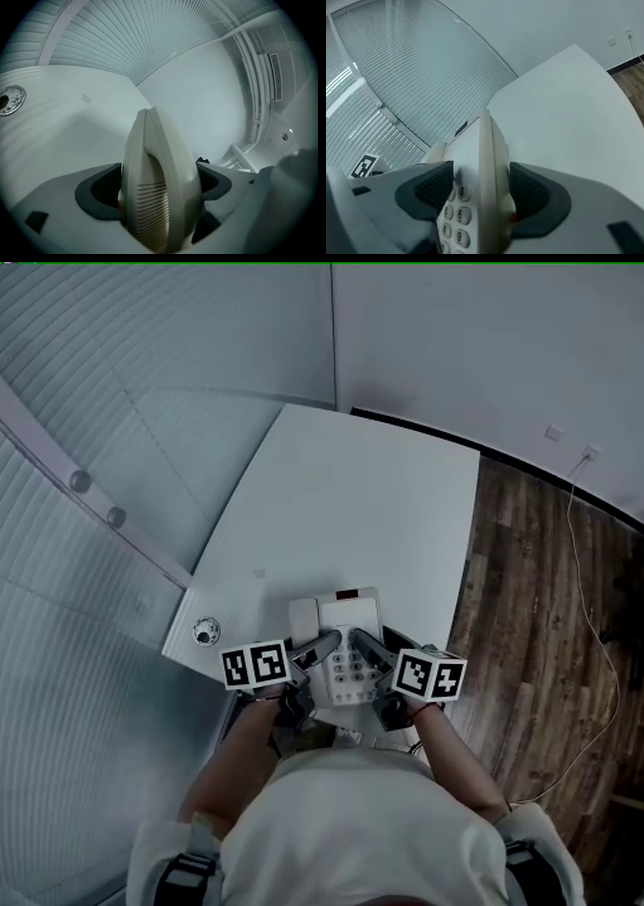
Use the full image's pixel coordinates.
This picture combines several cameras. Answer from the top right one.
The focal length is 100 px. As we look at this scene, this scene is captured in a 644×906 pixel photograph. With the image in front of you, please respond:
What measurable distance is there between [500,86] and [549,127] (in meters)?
0.72

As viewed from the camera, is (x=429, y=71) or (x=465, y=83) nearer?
(x=429, y=71)

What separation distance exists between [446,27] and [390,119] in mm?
818

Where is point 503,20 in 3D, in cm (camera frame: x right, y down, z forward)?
(17.0, -89.5, 57.9)

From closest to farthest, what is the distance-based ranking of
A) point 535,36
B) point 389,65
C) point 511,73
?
point 389,65
point 535,36
point 511,73

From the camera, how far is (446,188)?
88 mm

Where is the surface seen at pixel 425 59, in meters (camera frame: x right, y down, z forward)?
(-0.360, -0.398, 0.476)

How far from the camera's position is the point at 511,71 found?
3.101ft

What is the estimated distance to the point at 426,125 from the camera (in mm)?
470

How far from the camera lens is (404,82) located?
0.41 meters

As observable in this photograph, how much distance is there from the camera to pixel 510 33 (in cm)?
66.1

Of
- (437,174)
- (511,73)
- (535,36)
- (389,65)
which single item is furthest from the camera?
(511,73)

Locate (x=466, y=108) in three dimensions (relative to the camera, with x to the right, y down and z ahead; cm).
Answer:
(-11.5, -10.9, 61.3)

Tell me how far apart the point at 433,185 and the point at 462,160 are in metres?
0.05

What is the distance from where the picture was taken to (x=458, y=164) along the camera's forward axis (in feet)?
0.38

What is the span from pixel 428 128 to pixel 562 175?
1.748 feet

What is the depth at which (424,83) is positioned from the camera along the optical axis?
472 millimetres

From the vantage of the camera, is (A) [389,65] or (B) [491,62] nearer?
(A) [389,65]

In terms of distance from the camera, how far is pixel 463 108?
0.60 metres

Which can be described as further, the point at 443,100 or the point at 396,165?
the point at 443,100

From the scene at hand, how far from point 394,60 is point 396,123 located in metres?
0.36

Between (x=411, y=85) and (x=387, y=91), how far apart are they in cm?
12.6

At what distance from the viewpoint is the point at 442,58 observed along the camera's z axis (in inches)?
21.33
